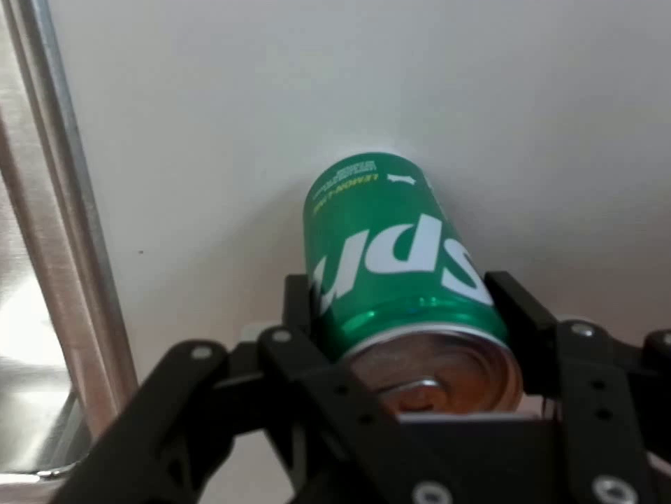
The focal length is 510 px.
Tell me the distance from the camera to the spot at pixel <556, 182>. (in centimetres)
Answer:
23
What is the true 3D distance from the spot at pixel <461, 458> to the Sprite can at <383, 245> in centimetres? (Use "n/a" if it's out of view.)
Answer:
7
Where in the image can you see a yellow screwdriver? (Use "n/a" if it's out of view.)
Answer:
n/a
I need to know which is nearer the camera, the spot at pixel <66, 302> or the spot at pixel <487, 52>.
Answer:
spot at pixel <487, 52>
